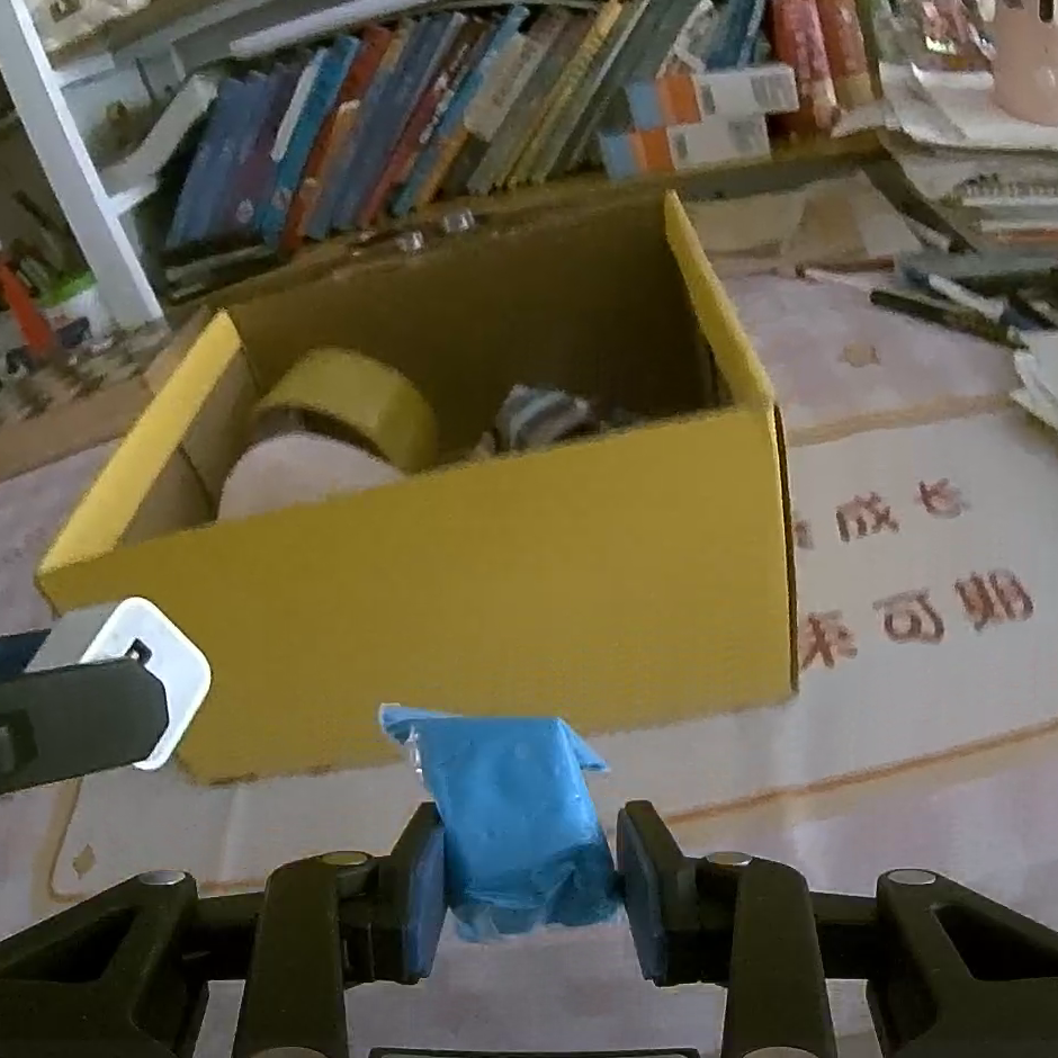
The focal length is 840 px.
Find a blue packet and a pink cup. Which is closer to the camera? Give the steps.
Blue packet: pixel (519, 812), depth ≈ 13.0 cm
Pink cup: pixel (1048, 24), depth ≈ 38.8 cm
Compare the depths: 13.0 < 38.8
Closer to the camera: blue packet
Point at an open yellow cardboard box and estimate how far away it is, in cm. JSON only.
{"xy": [468, 575], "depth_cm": 23.9}
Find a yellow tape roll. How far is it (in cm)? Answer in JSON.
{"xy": [350, 401], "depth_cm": 36.7}
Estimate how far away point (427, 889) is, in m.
0.105
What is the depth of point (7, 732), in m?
0.110
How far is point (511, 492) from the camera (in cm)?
21.9
